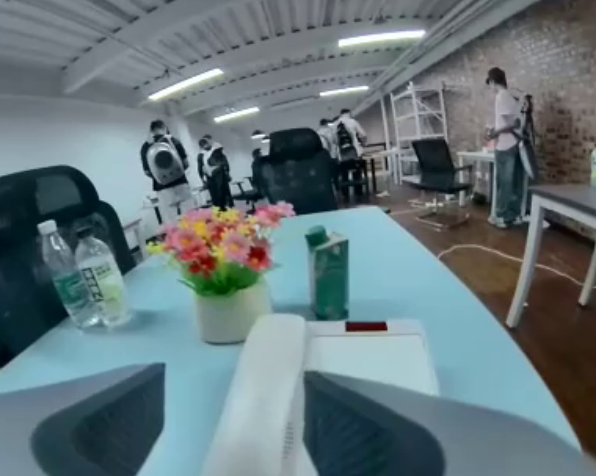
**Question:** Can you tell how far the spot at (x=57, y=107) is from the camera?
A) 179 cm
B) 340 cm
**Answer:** A

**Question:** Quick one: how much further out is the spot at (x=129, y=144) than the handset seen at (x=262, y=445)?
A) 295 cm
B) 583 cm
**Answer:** A

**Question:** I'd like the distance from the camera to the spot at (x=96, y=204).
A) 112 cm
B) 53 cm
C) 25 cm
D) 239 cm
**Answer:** B

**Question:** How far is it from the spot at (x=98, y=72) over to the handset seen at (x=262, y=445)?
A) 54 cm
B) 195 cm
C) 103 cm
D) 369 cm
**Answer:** D

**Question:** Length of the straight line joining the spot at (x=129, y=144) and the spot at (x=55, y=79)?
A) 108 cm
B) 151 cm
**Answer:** B

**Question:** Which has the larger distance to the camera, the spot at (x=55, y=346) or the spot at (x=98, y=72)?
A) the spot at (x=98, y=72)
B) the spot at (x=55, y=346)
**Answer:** A

